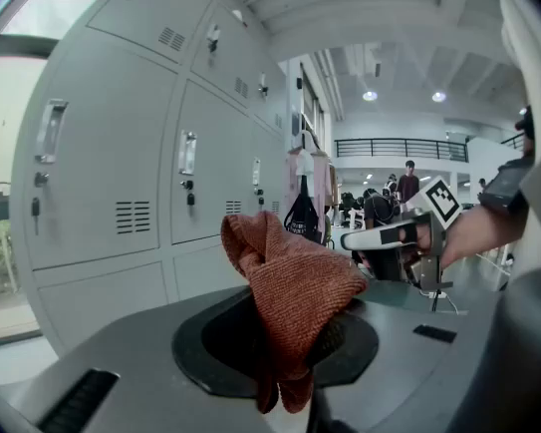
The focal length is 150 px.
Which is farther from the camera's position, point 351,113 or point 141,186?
point 351,113

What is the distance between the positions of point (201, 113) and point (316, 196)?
1.400 meters

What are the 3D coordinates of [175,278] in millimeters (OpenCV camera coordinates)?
(-233, 155, 320)

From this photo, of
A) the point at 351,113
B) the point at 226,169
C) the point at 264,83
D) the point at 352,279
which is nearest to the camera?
the point at 352,279

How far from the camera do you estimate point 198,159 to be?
35.2 cm

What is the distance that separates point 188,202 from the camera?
1.119ft

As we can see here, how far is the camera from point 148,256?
0.863 ft

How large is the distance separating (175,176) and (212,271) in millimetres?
288

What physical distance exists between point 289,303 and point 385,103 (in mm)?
6074

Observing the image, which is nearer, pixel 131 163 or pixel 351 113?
pixel 131 163

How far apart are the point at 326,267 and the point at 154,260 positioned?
354 millimetres

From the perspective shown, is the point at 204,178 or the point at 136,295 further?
the point at 204,178

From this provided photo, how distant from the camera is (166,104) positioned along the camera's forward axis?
0.820 feet

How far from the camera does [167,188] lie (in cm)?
29.2

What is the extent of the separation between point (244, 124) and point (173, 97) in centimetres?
26.7

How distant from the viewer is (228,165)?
1.459ft

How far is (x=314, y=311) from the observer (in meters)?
0.064

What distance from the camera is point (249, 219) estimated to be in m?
0.103

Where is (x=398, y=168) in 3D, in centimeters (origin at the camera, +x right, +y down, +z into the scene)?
(429.5, -160.9, 405.5)

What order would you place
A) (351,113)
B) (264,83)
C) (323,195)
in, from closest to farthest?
(264,83) → (323,195) → (351,113)

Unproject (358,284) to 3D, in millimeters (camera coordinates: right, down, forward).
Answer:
(44, 34, 65)

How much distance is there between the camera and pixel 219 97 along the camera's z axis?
0.372 meters

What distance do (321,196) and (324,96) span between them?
13.620ft
